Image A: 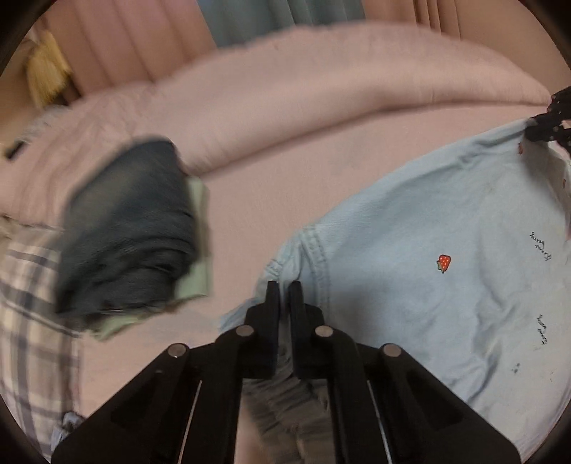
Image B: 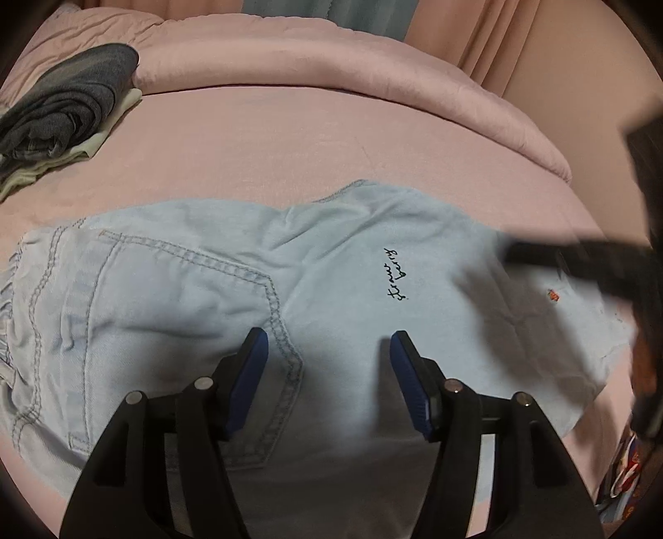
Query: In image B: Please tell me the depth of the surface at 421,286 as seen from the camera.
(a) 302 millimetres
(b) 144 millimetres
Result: (b) 144 millimetres
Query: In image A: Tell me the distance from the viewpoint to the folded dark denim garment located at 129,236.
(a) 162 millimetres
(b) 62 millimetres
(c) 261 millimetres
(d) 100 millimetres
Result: (a) 162 millimetres
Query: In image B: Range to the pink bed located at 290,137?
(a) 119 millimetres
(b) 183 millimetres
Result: (b) 183 millimetres
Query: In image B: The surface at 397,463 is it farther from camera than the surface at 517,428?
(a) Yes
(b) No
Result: (a) Yes
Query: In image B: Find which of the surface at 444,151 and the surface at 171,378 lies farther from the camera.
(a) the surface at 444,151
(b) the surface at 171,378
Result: (a) the surface at 444,151
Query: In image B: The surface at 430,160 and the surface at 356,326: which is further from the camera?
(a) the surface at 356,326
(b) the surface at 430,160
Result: (b) the surface at 430,160
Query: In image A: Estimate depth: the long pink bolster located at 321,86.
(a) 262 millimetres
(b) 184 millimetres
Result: (a) 262 millimetres
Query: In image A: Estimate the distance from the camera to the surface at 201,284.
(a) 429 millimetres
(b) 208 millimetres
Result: (b) 208 millimetres
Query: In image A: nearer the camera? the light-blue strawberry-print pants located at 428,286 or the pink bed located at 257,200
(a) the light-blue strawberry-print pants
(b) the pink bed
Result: (a) the light-blue strawberry-print pants
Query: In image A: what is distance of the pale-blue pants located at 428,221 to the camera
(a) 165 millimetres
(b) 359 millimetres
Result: (a) 165 millimetres
